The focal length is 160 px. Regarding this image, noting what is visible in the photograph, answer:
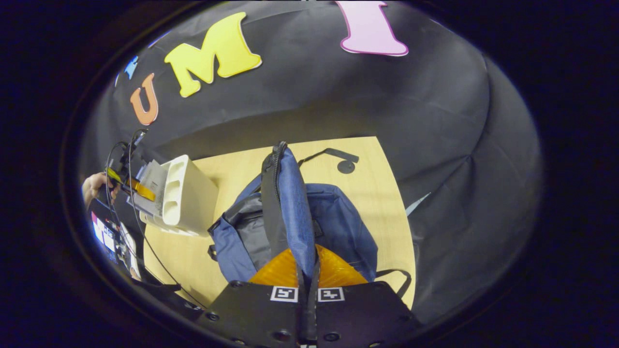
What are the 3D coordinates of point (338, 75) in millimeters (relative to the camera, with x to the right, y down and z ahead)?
(84, -333, 309)

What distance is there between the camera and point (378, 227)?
371mm

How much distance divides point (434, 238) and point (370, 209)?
0.657 m

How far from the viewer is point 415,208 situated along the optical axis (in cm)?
82.3

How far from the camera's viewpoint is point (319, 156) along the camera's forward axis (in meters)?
0.534

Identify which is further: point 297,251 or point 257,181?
point 257,181

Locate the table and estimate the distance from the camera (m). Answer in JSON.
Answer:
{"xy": [372, 193], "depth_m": 0.428}

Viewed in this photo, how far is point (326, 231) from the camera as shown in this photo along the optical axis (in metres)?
0.336

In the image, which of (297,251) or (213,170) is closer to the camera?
(297,251)

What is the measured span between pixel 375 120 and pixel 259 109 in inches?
14.72

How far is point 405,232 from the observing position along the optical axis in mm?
347

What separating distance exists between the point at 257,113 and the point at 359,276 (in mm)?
514

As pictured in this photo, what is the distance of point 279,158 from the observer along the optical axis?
0.138 meters

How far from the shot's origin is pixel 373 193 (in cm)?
42.8

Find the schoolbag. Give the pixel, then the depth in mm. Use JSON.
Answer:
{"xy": [333, 222], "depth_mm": 344}

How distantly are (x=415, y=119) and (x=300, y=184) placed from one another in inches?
20.16

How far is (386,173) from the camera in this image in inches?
17.96

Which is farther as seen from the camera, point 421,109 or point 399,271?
point 421,109

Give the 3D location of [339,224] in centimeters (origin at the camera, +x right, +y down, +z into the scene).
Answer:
(7.3, 8.9, 33.7)
